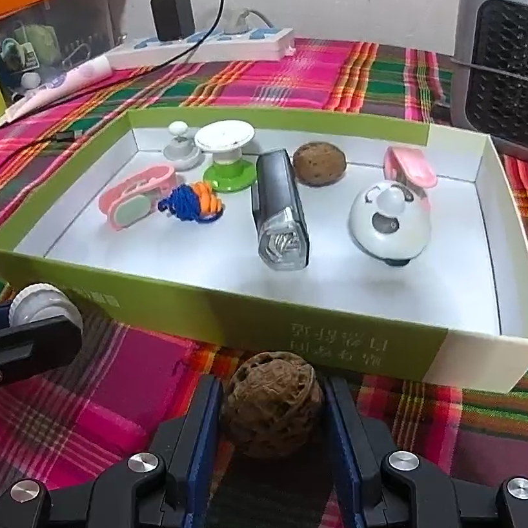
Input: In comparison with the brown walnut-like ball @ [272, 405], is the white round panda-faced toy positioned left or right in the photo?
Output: right
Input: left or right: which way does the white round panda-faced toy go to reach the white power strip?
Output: left
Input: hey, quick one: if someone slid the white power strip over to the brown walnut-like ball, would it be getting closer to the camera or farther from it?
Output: closer
